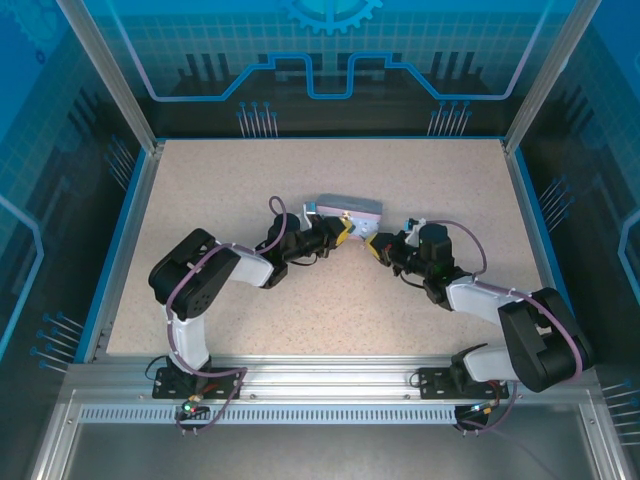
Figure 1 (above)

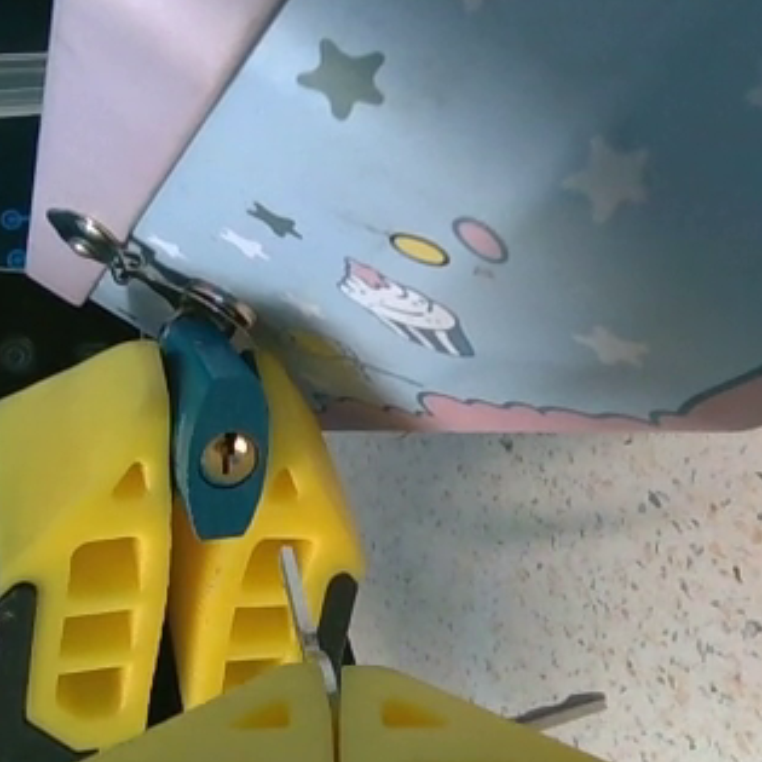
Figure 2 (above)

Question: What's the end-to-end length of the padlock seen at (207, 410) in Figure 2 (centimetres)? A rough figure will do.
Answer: 3

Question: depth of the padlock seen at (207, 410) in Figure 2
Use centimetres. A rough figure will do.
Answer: 13

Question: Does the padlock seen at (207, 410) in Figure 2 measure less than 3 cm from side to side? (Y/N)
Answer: Y

